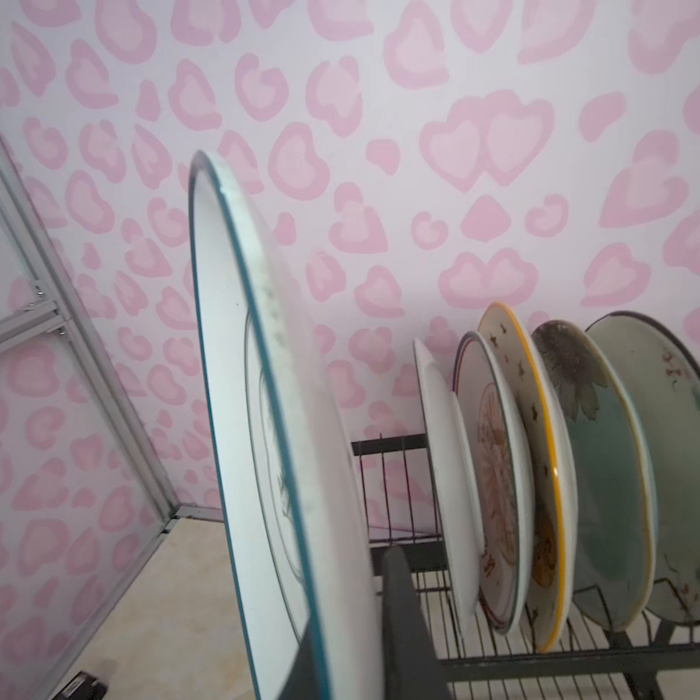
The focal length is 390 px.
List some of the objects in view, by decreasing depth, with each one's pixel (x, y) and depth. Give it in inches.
1. green floral plate: [614, 563]; 9.1 in
2. plain white plate: [451, 465]; 8.9 in
3. yellow rimmed plate: [549, 596]; 8.1 in

